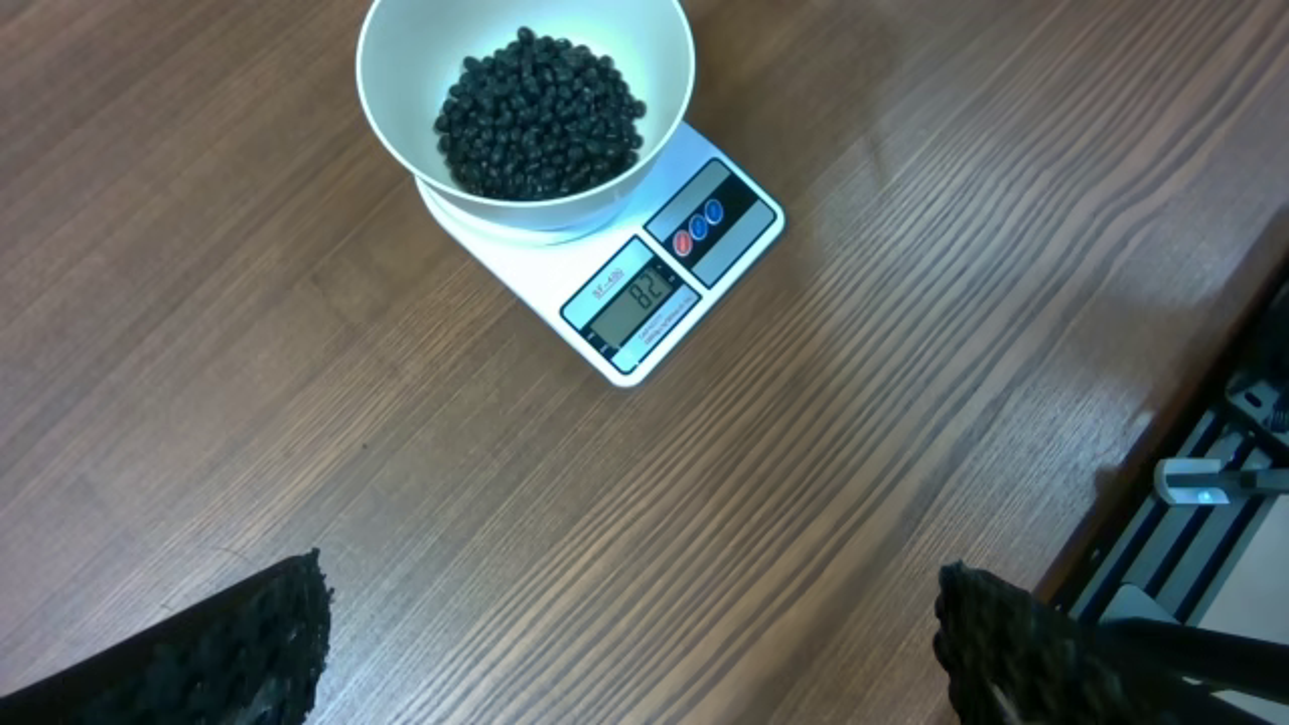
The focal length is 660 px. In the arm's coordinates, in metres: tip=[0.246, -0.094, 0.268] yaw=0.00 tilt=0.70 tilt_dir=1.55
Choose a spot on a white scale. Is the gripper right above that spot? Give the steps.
White scale: pixel (665, 272)
Going straight down, the gripper lands at: (634, 543)
Gap right in the picture ≈ 0.015 m
Gap up in the picture ≈ 0.155 m
Picture right, in the arm's axes = (cos(yaw), sin(yaw)) = (cos(0.00), sin(0.00)) = (1.000, 0.000)
Picture up, in the arm's axes = (-sin(yaw), cos(yaw)) = (0.000, 1.000)
Move = gap right × picture right + gap up × picture up = 0.015 × (1.000, 0.000) + 0.155 × (0.000, 1.000) = (0.015, 0.155) m
Target = tip + move = (0.246, -0.094) + (0.015, 0.155) = (0.261, 0.061) m
Distance to move = √(0.015² + 0.155²) = 0.156 m
Lined up (within 0.02 m)? 0.156 ≥ 0.02, so no
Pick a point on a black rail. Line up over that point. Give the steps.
Black rail: pixel (1151, 536)
Going straight down, the gripper lands at: (634, 543)
Gap right in the picture ≈ 0.305 m
Gap up in the picture ≈ 0.007 m
Picture right, in the arm's axes = (cos(yaw), sin(yaw)) = (cos(0.00), sin(0.00)) = (1.000, 0.000)
Picture up, in the arm's axes = (-sin(yaw), cos(yaw)) = (0.000, 1.000)
Move = gap right × picture right + gap up × picture up = 0.305 × (1.000, 0.000) + 0.007 × (0.000, 1.000) = (0.305, 0.007) m
Target = tip + move = (0.246, -0.094) + (0.305, 0.007) = (0.551, -0.087) m
Distance to move = √(0.305² + 0.007²) = 0.305 m
Lined up before moving (within 0.02 m)? 0.305 ≥ 0.02, so no
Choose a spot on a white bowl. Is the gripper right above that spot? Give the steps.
White bowl: pixel (528, 91)
Going straight down, the gripper lands at: (634, 543)
Gap right in the picture ≈ -0.066 m
Gap up in the picture ≈ 0.249 m
Picture right, in the arm's axes = (cos(yaw), sin(yaw)) = (cos(0.00), sin(0.00)) = (1.000, 0.000)
Picture up, in the arm's axes = (-sin(yaw), cos(yaw)) = (0.000, 1.000)
Move = gap right × picture right + gap up × picture up = -0.066 × (1.000, 0.000) + 0.249 × (0.000, 1.000) = (-0.066, 0.249) m
Target = tip + move = (0.246, -0.094) + (-0.066, 0.249) = (0.180, 0.155) m
Distance to move = √((-0.066)² + 0.249²) = 0.258 m
Lined up (within 0.02 m)? 0.258 ≥ 0.02, so no
